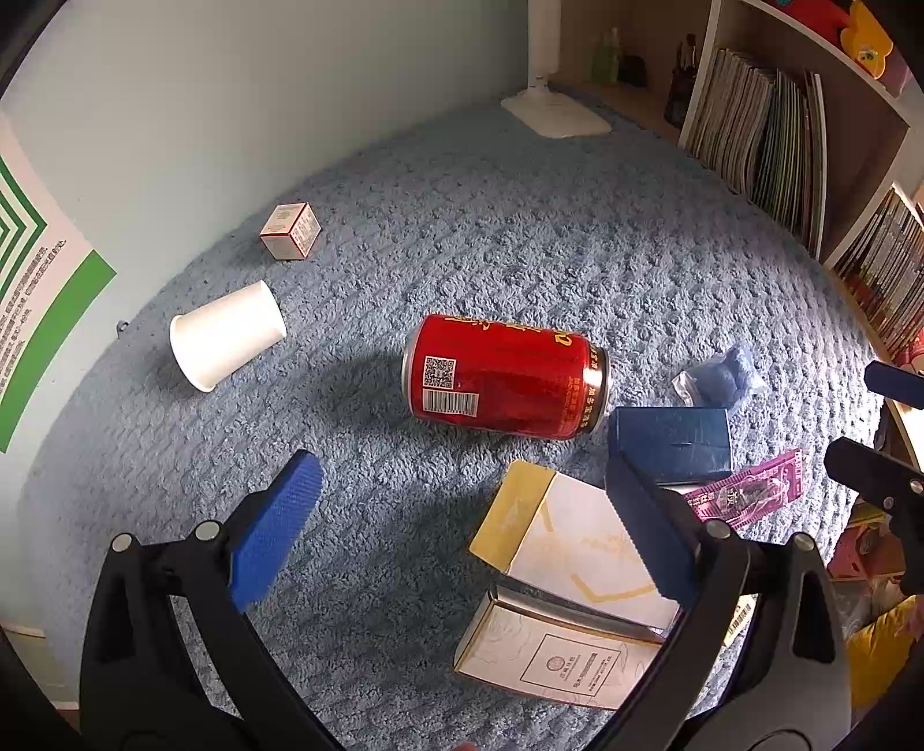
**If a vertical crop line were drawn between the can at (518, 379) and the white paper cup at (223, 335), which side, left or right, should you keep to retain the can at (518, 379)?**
right

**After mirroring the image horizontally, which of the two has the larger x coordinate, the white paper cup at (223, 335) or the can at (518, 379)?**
the white paper cup

